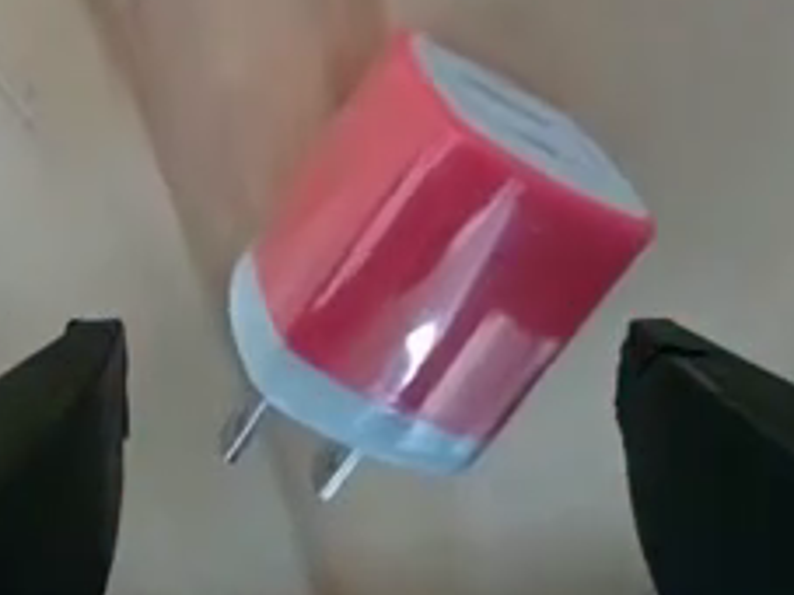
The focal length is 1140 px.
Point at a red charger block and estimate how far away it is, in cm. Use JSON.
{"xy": [442, 264], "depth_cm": 10.8}
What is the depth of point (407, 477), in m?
0.16
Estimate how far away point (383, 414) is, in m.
0.11
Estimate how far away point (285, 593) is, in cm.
16.9
